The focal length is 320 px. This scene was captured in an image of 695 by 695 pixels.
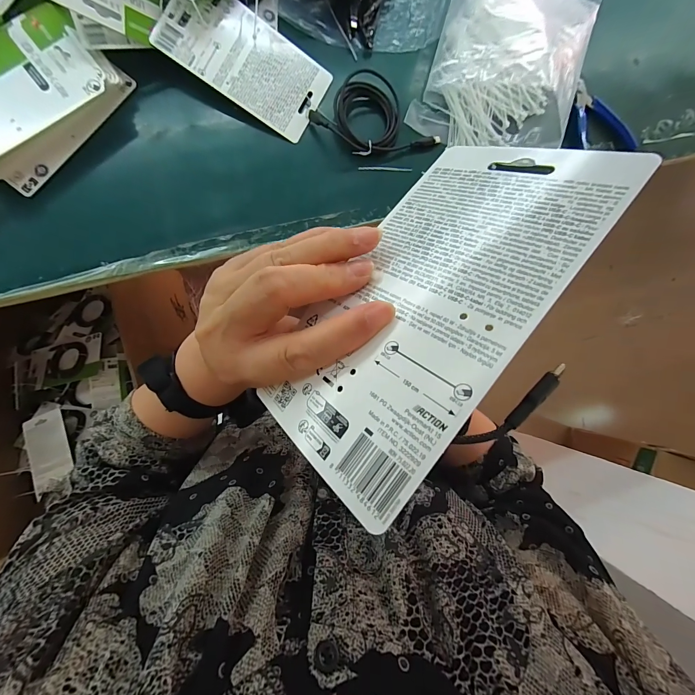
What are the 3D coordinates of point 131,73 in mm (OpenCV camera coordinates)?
(-254, -323, 376)

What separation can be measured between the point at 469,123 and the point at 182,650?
0.548 meters

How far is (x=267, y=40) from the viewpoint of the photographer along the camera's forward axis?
0.376 metres

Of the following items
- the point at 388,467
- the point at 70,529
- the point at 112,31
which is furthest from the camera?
the point at 112,31

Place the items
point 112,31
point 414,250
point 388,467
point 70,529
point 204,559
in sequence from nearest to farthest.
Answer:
point 388,467, point 414,250, point 204,559, point 70,529, point 112,31

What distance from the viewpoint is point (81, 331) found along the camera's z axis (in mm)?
725

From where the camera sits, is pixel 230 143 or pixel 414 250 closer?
pixel 414 250

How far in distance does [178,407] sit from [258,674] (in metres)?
0.168

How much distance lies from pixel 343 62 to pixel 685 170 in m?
2.011

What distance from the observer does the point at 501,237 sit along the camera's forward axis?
0.138 meters

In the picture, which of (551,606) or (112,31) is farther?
(112,31)

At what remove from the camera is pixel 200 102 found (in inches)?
15.25

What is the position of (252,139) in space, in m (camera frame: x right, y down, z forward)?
(-0.116, -0.253, 0.389)

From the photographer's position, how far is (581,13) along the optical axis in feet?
1.387

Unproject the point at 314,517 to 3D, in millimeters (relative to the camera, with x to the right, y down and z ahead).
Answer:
(-24, 123, 232)

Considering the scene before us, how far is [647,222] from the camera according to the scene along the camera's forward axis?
1761 millimetres

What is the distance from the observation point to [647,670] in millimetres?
161

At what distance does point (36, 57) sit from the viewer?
334 millimetres

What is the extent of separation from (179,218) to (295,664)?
1.357 feet

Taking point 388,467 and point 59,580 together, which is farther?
point 59,580

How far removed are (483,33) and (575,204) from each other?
0.442 m

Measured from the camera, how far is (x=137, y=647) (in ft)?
0.525
